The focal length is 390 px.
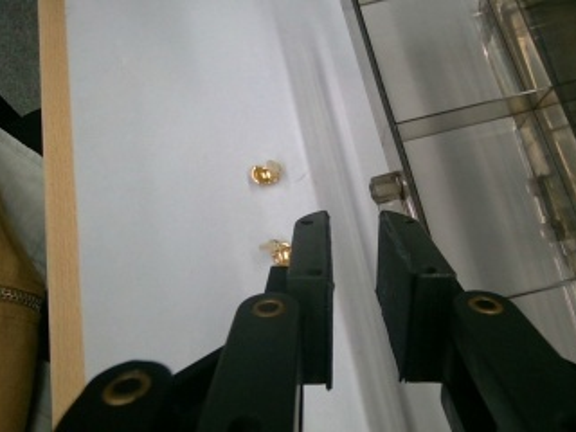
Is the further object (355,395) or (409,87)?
(409,87)

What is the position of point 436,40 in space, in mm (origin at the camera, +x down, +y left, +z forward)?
(-97, -82, 209)

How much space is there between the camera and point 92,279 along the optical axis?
0.189 metres

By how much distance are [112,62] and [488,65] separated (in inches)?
8.02

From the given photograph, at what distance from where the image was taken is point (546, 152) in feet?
0.583

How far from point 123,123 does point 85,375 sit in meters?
0.121

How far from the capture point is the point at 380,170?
0.192m

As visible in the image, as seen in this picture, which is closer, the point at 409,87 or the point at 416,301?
the point at 416,301

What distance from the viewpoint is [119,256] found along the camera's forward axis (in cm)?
19.1

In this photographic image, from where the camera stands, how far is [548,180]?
17.7cm

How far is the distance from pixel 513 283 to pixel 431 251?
12.2 cm

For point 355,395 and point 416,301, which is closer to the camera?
point 416,301

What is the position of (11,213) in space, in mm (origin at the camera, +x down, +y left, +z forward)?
(-2, 192, 289)

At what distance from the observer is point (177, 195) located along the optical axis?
196mm

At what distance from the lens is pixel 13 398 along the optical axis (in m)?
0.203

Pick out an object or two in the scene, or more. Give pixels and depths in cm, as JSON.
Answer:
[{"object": "lid", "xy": [445, 179], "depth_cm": 18.8}]

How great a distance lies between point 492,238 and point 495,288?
24 millimetres

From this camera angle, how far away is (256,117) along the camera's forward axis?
0.204 metres
